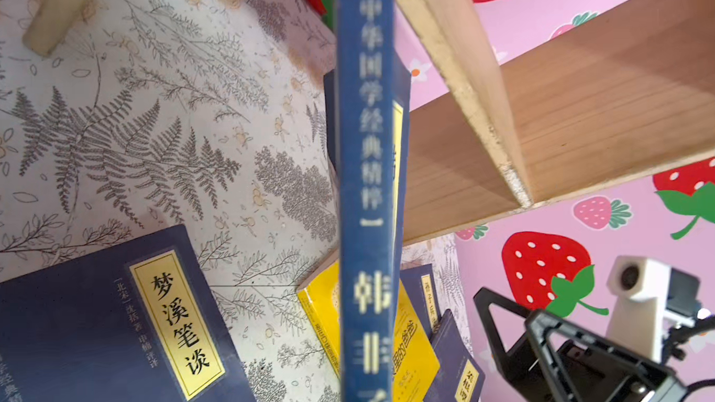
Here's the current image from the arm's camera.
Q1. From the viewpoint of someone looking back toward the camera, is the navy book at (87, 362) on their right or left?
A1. right

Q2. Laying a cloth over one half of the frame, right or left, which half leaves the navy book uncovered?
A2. right

